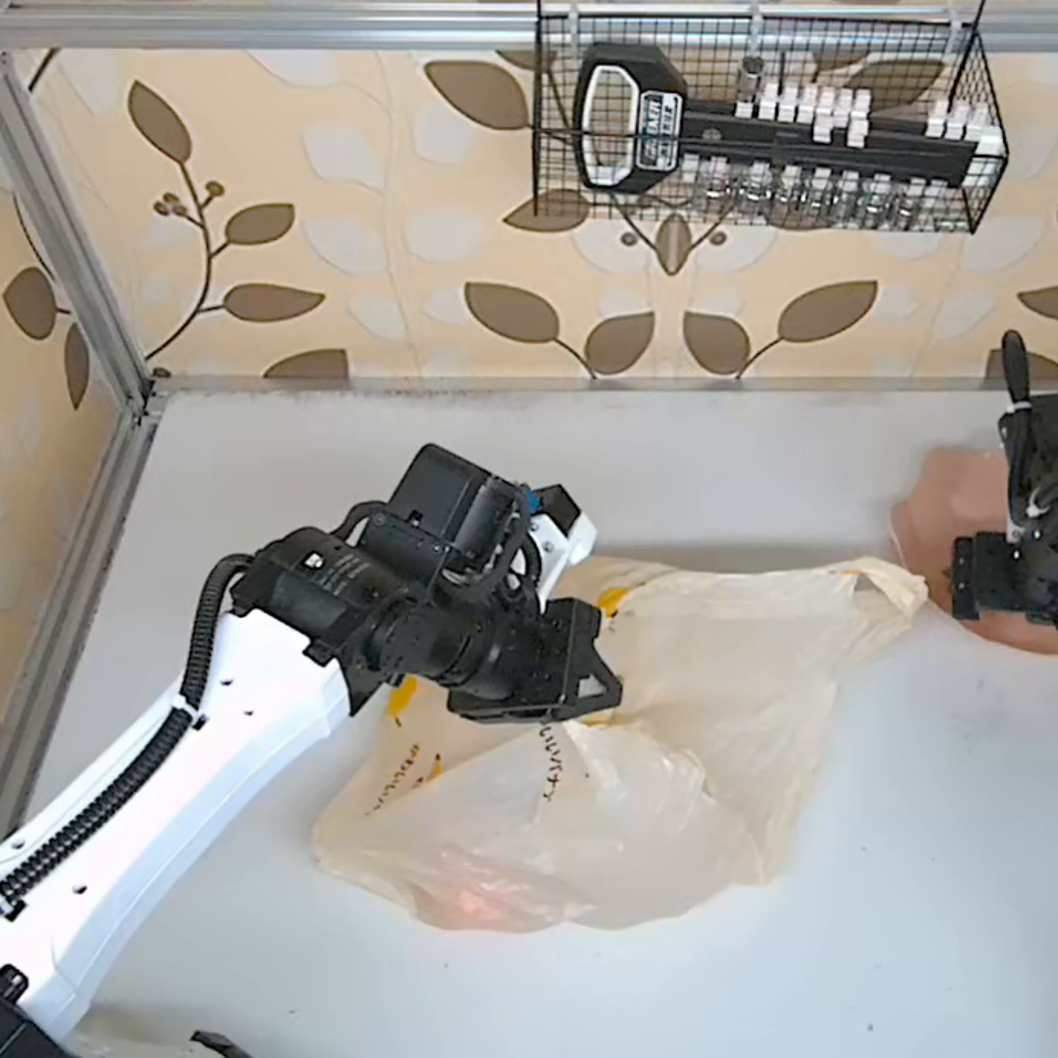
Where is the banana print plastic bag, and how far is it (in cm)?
(659, 803), 71.9 cm
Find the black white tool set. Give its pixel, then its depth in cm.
(733, 149), 85.4 cm
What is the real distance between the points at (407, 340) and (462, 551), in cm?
66.3
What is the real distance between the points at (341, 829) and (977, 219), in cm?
68.4
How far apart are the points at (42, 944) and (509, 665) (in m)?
0.283
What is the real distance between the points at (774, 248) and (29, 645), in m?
0.824
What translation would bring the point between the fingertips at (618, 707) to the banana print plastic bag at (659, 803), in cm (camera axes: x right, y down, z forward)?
2.6, 5.8, -2.1
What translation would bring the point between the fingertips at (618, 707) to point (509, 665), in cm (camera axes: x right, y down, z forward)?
-6.4, -4.1, -9.7
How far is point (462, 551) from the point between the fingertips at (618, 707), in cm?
19.3
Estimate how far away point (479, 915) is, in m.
0.810
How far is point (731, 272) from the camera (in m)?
1.145
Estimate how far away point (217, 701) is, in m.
0.496
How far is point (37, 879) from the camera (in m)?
0.427
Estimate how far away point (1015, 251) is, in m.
1.124
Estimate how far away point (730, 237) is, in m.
1.120
